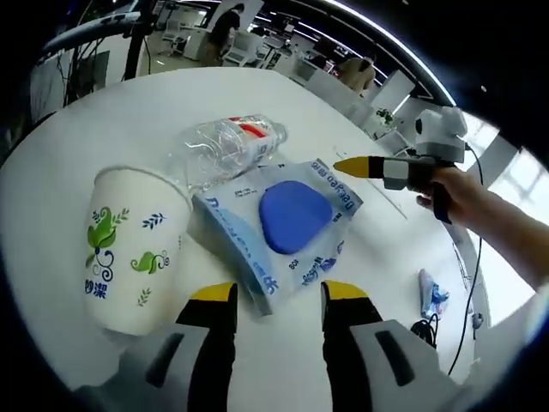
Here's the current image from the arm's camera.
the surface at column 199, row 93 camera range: 27.9 cm
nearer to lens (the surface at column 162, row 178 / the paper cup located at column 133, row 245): the paper cup located at column 133, row 245
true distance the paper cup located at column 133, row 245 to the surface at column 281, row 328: 12.3 cm
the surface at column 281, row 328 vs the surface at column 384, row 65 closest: the surface at column 281, row 328
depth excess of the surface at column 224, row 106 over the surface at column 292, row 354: 17.9 cm
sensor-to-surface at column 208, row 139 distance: 14.3 cm
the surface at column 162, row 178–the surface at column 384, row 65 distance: 678.1 cm
